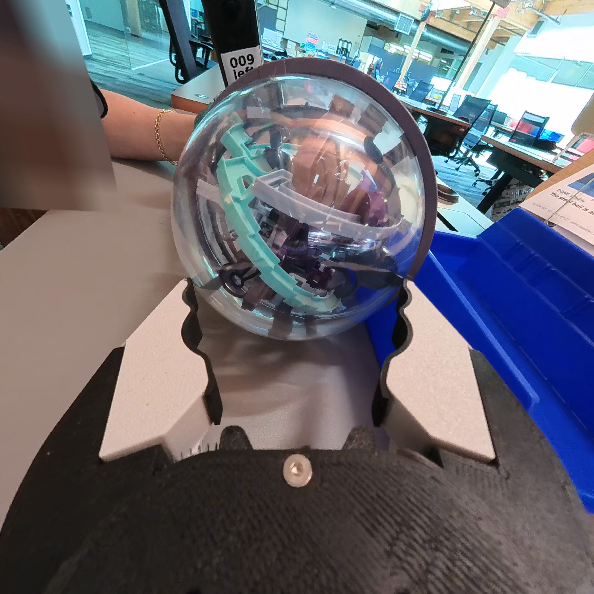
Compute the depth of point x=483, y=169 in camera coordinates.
Relative to the camera, point x=483, y=169 sits at a depth of 485.5 cm.
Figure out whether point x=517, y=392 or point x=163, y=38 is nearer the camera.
Point x=163, y=38 and point x=517, y=392 differ in depth, and the closer of them is point x=517, y=392.
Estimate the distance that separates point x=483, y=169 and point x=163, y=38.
The direct distance between point x=483, y=169 and point x=163, y=38 works out to 661.1 cm.
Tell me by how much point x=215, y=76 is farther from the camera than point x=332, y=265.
The depth gap between point x=332, y=265 and the farther point x=215, y=76 is 81.8 cm.
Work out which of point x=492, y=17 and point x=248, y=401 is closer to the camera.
Of the two, point x=492, y=17 and point x=248, y=401, the one nearest the camera is point x=248, y=401.
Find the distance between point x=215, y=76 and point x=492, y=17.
Measured point to point, point x=215, y=76 and point x=492, y=17 are 723.8 cm apart.
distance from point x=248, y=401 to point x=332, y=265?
In the real scene, point x=248, y=401 and point x=332, y=265 are separated by 11.1 cm, point to point.
